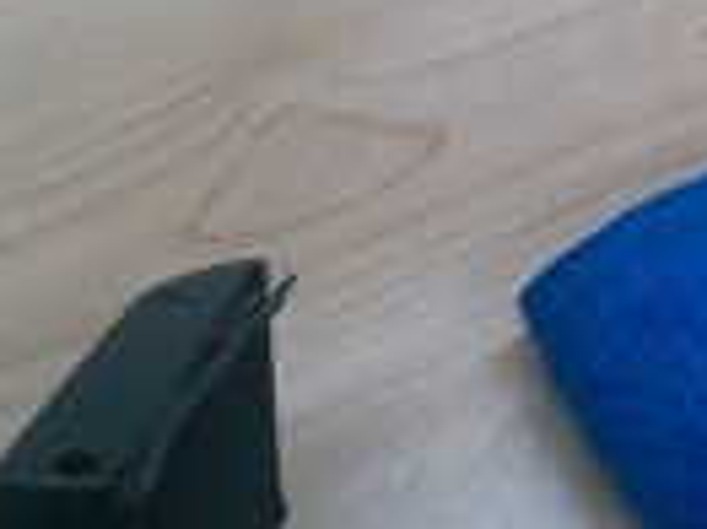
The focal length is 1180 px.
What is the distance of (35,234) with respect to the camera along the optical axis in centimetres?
13.3

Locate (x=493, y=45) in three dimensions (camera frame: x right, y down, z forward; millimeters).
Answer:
(18, -27, 145)

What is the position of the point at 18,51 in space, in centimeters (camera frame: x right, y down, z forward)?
(-3.9, -2.5, 14.5)

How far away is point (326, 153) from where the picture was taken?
0.137 m

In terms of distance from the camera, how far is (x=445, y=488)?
117mm

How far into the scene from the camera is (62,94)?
0.466 ft

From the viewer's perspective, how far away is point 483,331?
4.95 inches

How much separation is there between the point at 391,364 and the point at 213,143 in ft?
0.114

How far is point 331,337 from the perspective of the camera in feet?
0.413

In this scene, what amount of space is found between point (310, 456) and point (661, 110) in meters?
0.060

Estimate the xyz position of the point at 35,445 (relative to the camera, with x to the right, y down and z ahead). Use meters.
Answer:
(-0.018, 0.010, 0.070)

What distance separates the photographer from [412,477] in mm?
118

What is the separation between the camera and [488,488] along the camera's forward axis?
0.385 ft

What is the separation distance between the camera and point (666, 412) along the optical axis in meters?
0.096
